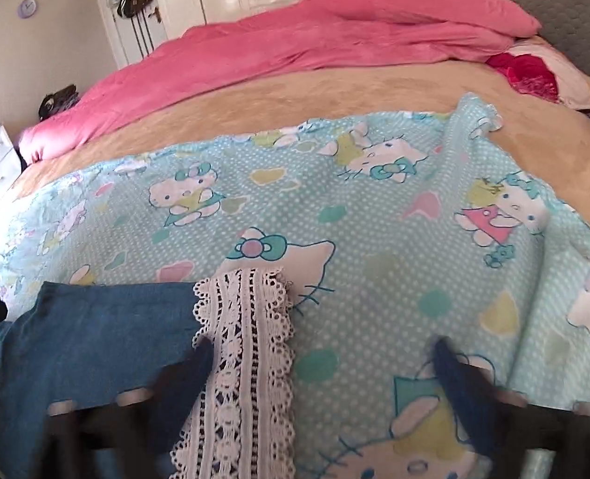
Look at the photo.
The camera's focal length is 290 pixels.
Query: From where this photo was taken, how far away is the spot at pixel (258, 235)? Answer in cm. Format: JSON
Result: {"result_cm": 22.7}
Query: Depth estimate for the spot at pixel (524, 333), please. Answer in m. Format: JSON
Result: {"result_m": 0.126}
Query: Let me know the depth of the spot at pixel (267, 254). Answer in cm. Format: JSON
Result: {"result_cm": 21.6}
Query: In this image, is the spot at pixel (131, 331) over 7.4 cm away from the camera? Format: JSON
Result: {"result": true}
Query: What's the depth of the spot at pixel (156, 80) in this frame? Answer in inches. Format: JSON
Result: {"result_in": 23.1}
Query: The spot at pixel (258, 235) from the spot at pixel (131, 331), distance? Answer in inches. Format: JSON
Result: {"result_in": 4.9}
